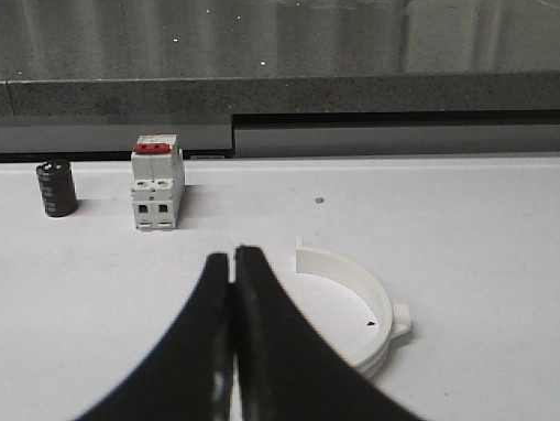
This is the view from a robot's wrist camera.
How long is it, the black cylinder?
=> Around 5.3cm long.
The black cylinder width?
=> 2.7cm or so.
